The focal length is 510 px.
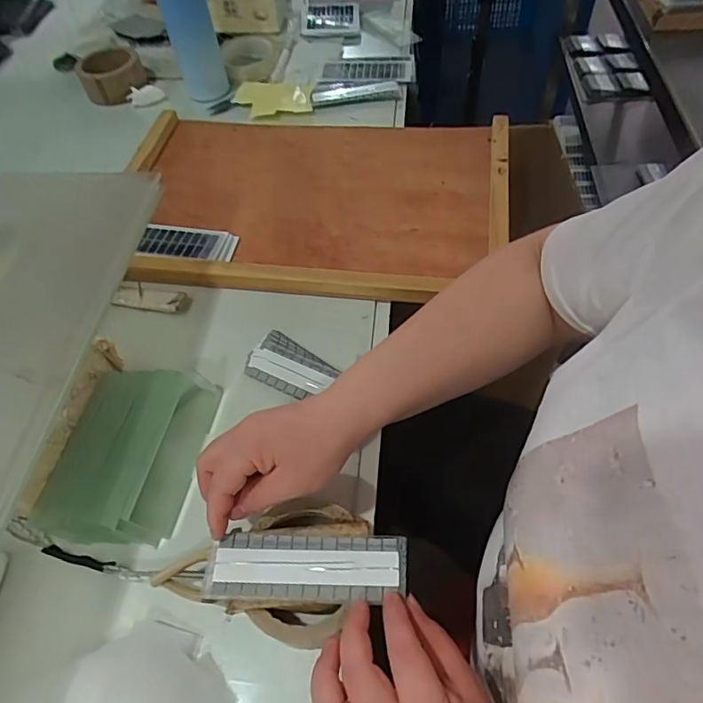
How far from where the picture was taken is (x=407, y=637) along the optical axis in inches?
11.77

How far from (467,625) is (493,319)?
0.338 metres

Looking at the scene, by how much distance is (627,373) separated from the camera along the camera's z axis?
272 millimetres

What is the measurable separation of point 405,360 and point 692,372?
0.172 meters

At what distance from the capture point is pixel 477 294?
383mm

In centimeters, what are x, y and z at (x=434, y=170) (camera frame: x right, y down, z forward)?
(10.3, -22.4, 63.3)

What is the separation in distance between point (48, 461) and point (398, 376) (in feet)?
0.926

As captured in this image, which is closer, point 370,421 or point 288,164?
point 370,421

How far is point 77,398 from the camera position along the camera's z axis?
42.4cm

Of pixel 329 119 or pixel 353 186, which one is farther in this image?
pixel 329 119

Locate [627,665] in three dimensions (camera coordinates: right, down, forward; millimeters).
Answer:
(121, 137, 223)

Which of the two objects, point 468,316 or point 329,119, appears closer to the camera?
point 468,316

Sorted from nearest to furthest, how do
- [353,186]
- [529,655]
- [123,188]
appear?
[529,655] → [123,188] → [353,186]

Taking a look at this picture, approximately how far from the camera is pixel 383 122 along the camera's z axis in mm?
714

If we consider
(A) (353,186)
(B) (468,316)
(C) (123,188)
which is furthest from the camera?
(A) (353,186)

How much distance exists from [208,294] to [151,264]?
0.231 feet

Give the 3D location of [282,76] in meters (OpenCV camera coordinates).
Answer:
(-0.106, -0.423, 0.785)

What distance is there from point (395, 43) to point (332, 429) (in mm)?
722

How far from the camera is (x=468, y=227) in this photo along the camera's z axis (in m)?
0.576

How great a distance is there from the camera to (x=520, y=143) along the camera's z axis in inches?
37.92

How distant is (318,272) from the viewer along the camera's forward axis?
52.8cm

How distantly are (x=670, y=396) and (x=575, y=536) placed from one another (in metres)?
0.086

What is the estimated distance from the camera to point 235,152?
27.15 inches
